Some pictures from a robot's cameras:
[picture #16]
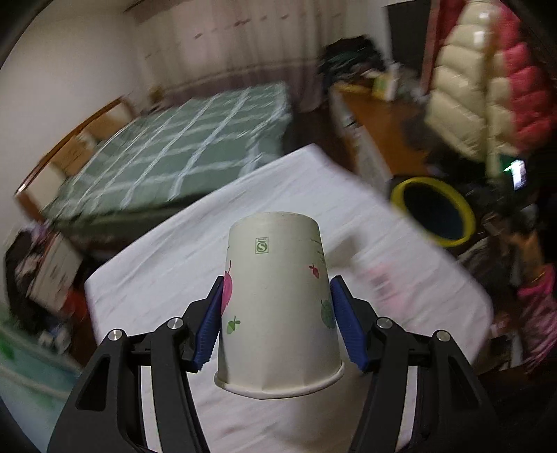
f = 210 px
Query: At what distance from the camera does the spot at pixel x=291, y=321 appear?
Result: About 8.6 cm.
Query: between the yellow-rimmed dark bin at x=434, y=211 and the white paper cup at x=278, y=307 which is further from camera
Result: The yellow-rimmed dark bin.
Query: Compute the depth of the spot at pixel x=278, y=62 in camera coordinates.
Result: About 219.0 cm.
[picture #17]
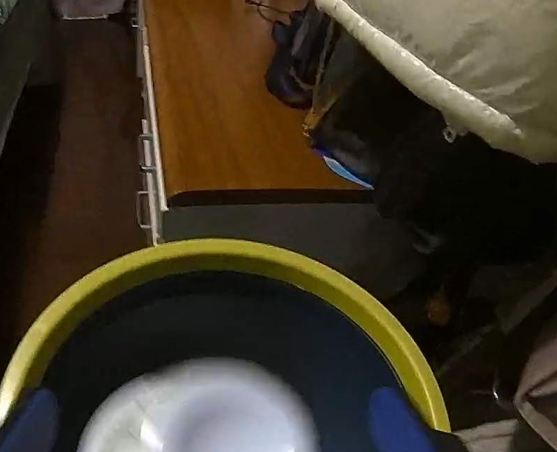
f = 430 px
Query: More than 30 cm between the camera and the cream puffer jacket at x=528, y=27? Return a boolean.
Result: False
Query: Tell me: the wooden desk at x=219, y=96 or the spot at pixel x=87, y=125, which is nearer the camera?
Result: The wooden desk at x=219, y=96.
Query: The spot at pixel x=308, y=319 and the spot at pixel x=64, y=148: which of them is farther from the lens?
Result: The spot at pixel x=64, y=148.
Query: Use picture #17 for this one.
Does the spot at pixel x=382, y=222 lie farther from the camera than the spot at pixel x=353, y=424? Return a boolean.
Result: True
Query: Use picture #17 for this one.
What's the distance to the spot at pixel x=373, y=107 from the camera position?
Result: About 50.0 cm.
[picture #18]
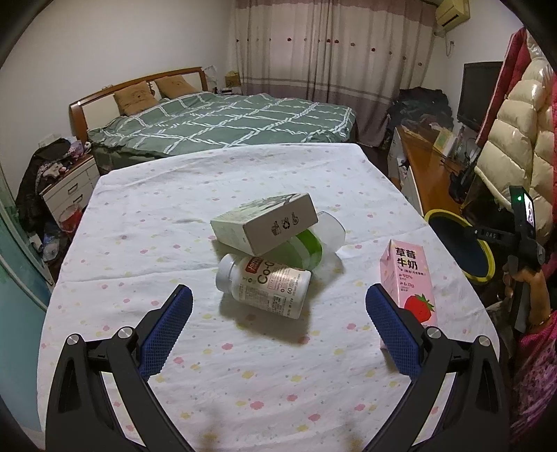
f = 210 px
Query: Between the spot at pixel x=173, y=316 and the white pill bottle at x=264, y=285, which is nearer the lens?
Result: The spot at pixel x=173, y=316.
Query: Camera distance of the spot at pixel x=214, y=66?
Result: About 247.6 cm.
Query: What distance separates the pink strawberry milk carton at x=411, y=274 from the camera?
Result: About 19.1 cm.
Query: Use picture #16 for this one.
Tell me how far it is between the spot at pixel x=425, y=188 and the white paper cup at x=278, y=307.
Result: About 62.7 cm.
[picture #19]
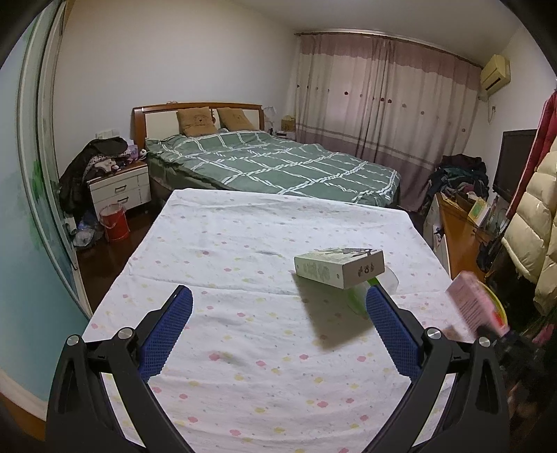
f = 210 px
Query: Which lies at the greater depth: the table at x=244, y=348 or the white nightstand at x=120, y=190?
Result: The white nightstand.
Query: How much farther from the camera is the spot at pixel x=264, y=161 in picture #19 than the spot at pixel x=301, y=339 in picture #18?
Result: 141.2 cm.
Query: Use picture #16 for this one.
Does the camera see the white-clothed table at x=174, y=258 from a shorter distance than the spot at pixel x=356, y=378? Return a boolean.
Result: False
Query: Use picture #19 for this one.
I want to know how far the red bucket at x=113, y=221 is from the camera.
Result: About 134.0 cm.
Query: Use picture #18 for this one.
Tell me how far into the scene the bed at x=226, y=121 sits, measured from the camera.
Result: About 133.1 cm.
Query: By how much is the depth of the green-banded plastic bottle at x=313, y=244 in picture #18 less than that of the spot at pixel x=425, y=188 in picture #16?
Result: 29.6 cm.
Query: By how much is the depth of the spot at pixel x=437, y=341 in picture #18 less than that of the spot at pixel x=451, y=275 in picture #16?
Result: 21.9 cm.
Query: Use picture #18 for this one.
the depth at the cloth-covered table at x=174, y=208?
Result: About 31.8 cm.
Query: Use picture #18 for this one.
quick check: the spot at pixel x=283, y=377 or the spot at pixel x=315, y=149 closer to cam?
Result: The spot at pixel x=283, y=377.
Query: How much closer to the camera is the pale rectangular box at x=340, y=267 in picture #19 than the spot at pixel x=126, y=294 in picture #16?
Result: 11.2 cm.
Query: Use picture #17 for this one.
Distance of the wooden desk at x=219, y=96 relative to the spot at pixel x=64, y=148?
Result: About 105.3 cm.
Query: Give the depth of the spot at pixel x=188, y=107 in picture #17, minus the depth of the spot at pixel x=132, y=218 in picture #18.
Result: 31.4 cm.
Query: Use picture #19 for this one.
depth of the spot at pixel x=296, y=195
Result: About 106.5 cm.
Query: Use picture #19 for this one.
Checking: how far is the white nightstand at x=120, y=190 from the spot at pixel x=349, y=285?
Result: About 192.8 cm.
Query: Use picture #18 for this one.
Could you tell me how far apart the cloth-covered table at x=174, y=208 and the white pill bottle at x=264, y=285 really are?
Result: About 22.3 cm.
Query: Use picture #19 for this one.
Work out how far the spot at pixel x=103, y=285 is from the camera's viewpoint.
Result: About 104.8 cm.
